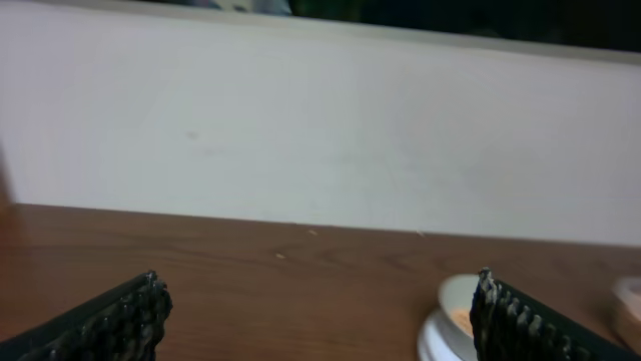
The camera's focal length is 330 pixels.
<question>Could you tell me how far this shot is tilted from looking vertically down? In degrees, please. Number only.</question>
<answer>67</answer>
